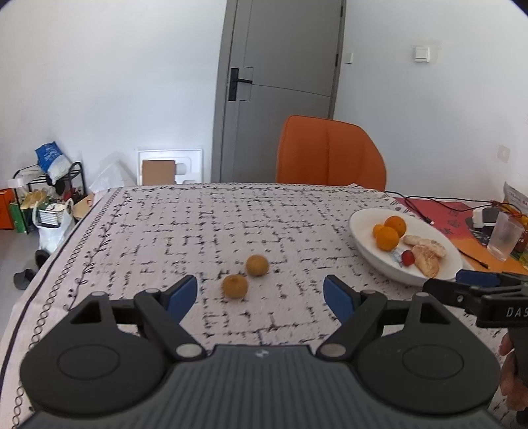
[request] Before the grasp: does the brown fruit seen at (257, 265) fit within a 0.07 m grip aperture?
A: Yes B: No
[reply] A: Yes
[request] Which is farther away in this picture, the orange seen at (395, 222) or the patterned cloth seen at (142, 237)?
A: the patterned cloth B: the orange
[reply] B: the orange
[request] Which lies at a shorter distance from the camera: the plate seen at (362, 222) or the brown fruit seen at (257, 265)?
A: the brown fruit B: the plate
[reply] A: the brown fruit
